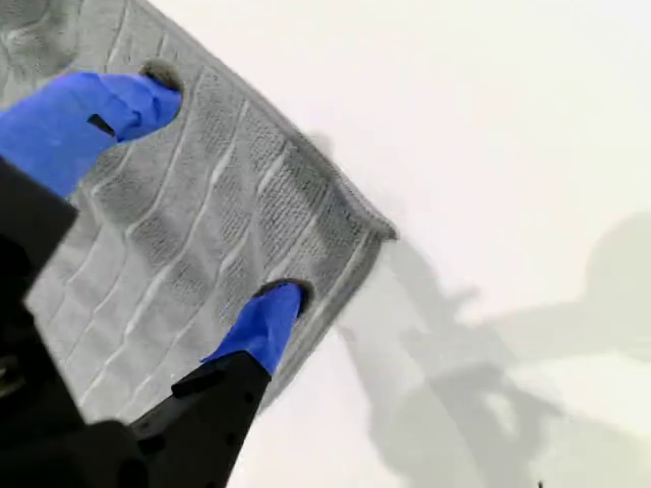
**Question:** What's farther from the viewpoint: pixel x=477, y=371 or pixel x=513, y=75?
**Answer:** pixel x=477, y=371

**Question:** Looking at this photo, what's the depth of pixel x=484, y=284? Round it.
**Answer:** about 0.16 m

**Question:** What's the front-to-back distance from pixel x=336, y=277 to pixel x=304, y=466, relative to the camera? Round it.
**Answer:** about 0.03 m

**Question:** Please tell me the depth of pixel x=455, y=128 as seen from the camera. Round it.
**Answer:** about 0.15 m

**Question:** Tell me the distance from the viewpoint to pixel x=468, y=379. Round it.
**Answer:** about 0.17 m

